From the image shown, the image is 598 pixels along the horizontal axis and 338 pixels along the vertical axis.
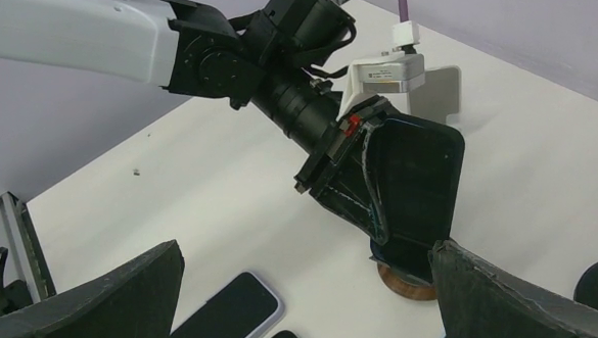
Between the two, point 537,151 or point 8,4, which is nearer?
point 8,4

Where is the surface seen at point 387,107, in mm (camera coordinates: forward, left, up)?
(384, -77, 52)

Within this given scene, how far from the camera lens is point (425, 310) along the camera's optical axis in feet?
1.441

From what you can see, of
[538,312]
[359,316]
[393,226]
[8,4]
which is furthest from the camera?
[359,316]

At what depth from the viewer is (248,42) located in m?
0.401

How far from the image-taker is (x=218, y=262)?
54.4 cm

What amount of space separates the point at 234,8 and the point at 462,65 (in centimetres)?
41.5

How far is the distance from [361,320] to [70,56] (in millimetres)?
353

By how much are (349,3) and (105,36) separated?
25.04 inches

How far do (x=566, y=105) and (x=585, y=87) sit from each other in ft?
0.126

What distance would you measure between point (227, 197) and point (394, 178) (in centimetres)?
29.4

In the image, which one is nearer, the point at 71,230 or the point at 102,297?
the point at 102,297

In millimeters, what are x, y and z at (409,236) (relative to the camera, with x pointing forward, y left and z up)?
(400, -102, -62)

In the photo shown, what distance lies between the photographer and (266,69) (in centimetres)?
40.0

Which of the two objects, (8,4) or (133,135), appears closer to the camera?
(8,4)

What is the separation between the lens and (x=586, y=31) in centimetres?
54.8

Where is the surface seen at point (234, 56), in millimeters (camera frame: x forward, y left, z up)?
(370, 52, 91)

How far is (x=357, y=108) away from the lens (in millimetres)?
366

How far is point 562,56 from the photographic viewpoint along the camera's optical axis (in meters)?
0.593

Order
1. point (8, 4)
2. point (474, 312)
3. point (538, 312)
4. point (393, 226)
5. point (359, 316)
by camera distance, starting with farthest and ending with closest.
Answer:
point (359, 316)
point (393, 226)
point (8, 4)
point (474, 312)
point (538, 312)

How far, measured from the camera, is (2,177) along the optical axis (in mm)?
735

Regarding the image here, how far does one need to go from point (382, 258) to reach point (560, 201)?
227 millimetres

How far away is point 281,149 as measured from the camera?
652 millimetres
